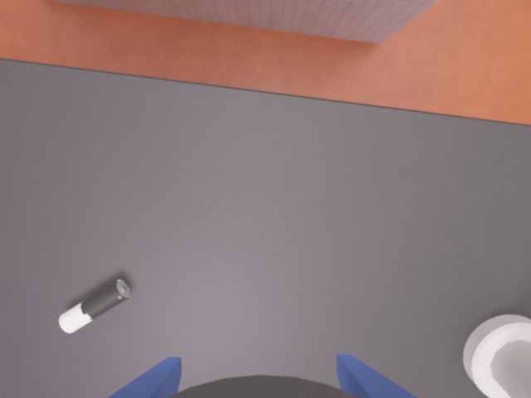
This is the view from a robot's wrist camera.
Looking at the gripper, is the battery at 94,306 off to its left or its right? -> Confirmed: left.
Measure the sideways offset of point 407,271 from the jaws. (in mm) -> 153mm right.
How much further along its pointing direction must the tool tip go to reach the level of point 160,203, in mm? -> 248mm forward.
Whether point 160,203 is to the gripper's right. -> No
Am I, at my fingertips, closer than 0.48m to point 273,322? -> Yes
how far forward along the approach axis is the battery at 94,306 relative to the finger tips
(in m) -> It's 0.231m.
